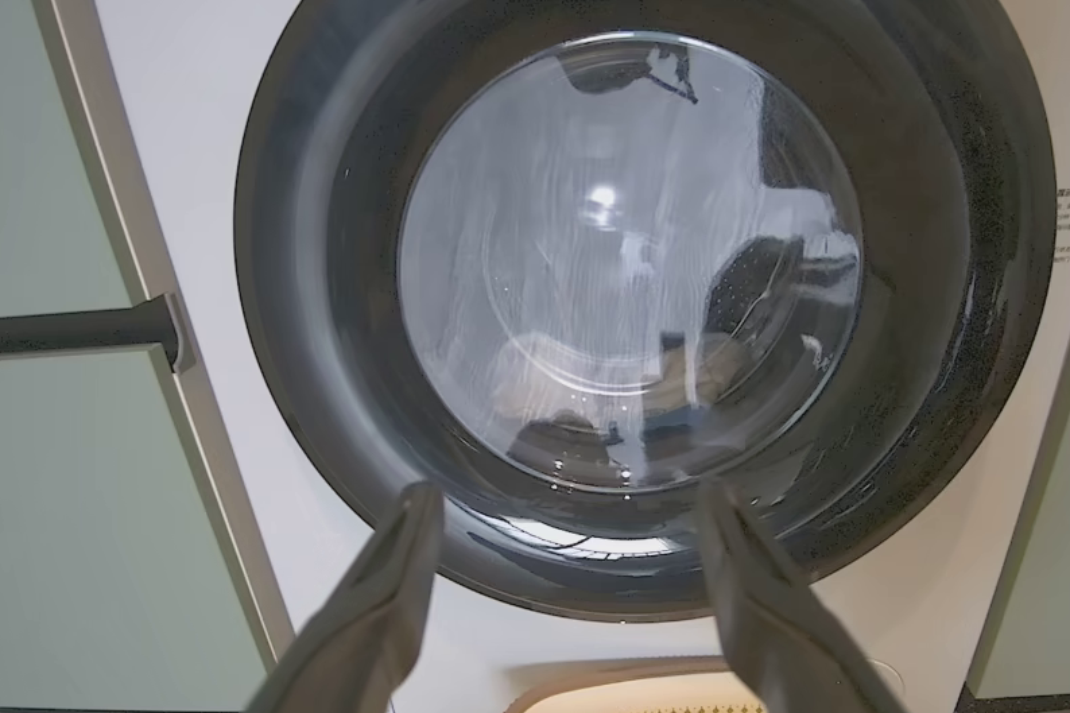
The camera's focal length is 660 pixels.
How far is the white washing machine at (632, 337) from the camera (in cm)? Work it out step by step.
Physical size ≈ 59.6 cm
Endpoints: (196, 337), (1067, 337)
Size in pixels = 1067 − 196 = 871 px
Depth = focal length × physical size ÷ size in pixels = 660 × 59.6 ÷ 871 = 45.2 cm
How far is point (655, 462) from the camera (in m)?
0.487
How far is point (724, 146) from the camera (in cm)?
38.7
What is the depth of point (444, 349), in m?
0.463
